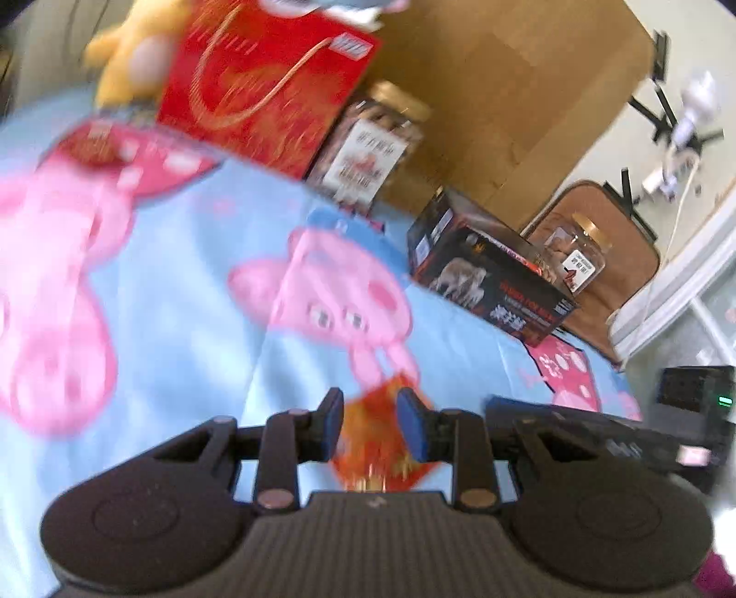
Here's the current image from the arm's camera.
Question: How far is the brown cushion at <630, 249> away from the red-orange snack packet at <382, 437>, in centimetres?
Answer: Roughly 67.5 cm in a straight line.

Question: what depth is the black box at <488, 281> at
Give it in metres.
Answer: About 0.350 m from the camera.

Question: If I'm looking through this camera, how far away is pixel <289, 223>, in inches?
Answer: Somewhere near 12.1 in.

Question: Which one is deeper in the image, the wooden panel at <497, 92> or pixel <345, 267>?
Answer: It would be the wooden panel at <497, 92>.

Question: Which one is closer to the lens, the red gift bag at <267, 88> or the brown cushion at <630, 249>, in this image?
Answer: It looks like the red gift bag is nearer.

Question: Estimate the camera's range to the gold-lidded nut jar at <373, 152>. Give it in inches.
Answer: About 13.6 in from the camera.

